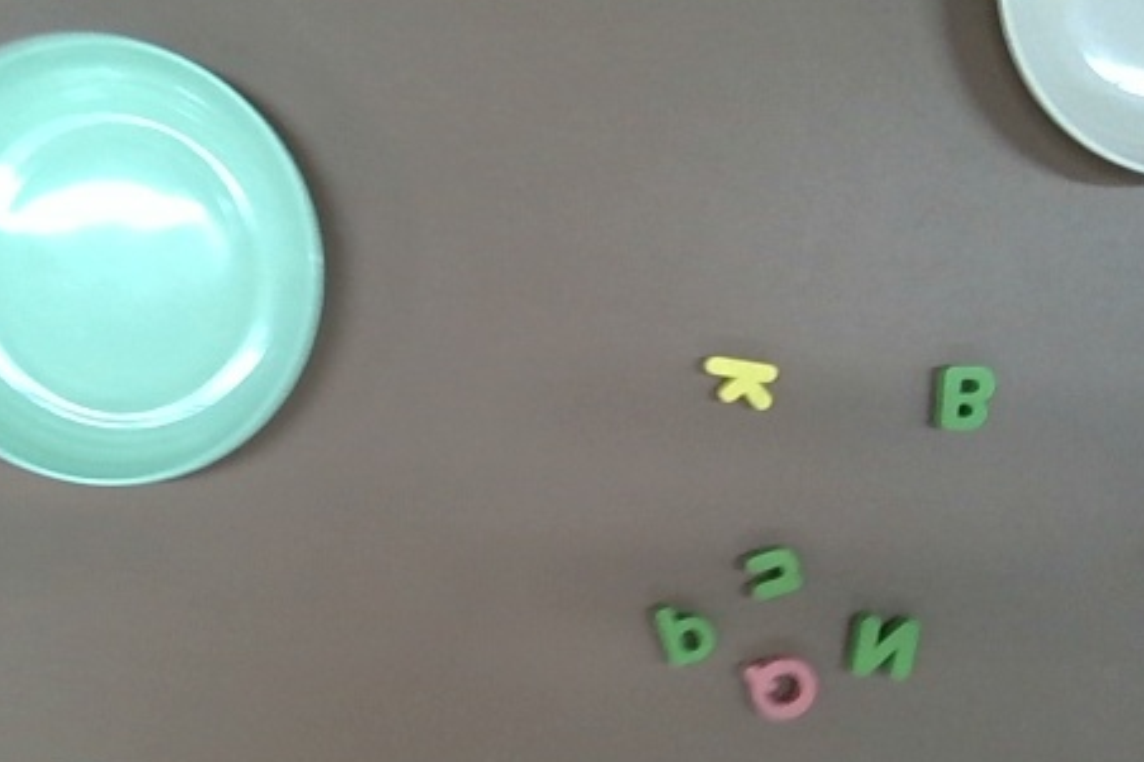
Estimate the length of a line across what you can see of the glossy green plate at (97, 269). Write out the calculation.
Real size ≈ 19.8 cm
Opposite edges: (97, 36), (97, 482)
Size in pixels = 482 - 36 = 446 px
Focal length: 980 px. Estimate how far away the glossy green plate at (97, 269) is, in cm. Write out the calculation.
Depth = focal length * real size / size in pixels = 980 * 19.8 / 446 = 43.5 cm
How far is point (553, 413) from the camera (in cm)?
47.9
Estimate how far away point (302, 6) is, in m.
0.443
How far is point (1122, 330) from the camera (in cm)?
47.6
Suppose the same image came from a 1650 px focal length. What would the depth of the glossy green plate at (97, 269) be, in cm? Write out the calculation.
Depth = focal length * real size / size in pixels = 1650 * 19.8 / 446 = 73.3 cm
